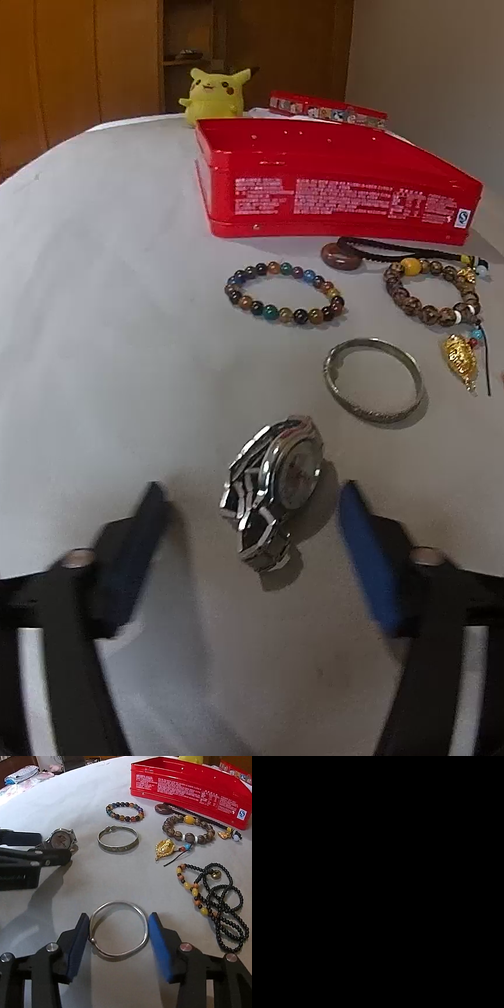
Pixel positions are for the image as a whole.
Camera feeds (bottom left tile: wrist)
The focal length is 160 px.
Query: From the camera, how far is the open red tin seen at [191, 791]? Use inches. Reply in plain English.
Result: Somewhere near 9.1 inches.
Query: From the camera, how far is the spot at [182, 894]? Use inches. Reply in plain English.
Result: Somewhere near 5.5 inches.
Query: From the camera, how far is the gold pendant seen at [164, 848]? Use inches. Reply in plain English.
Result: Somewhere near 6.8 inches.
Query: From the camera, how far is the spot at [187, 764]? Use inches. Reply in plain English.
Result: Somewhere near 13.8 inches.
Query: From the camera, how far is the spot at [227, 871]? Use inches. Reply in plain English.
Result: Somewhere near 6.1 inches.
